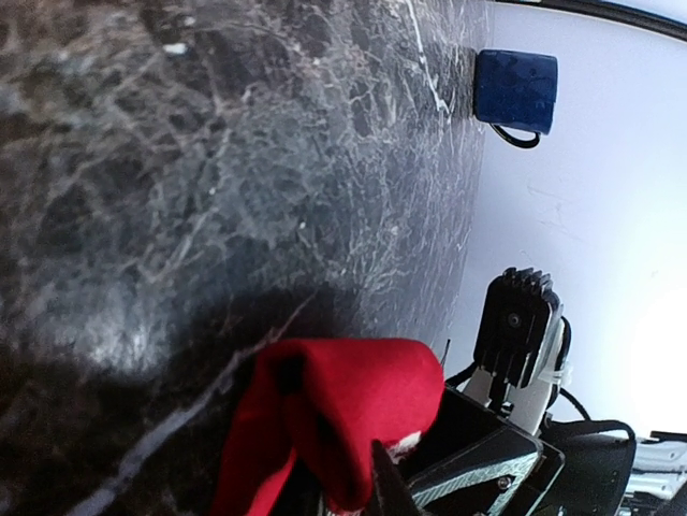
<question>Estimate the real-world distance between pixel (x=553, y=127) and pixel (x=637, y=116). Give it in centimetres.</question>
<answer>18.7</answer>
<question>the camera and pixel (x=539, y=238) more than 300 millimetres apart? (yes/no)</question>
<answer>Yes</answer>
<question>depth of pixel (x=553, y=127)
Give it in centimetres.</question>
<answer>57.7</answer>
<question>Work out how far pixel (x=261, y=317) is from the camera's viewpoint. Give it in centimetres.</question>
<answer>7.8</answer>
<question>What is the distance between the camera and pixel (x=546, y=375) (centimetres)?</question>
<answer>16.7</answer>
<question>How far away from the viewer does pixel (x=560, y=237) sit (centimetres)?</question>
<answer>60.1</answer>
